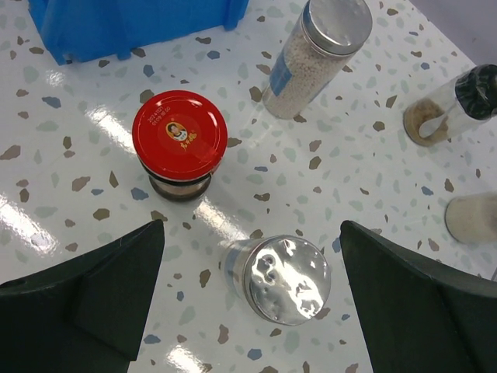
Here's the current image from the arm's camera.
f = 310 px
Side offset from my fingertips to the blue three-part bin located at (80, 30)? (Unit: cm)
=> left: 16.5
what sideways move puts the gripper in line with the silver-capped jar located at (331, 29)? (Unit: cm)
=> right: 6.3
Along the gripper's pointing direction, how far is the fingertip plane from the silver-capped jar located at (331, 29)? (Unit: cm)
=> 17.2
how far away is the blue three-part bin located at (80, 30) from the camera in this shot
(Unit: cm)
=> 28.7
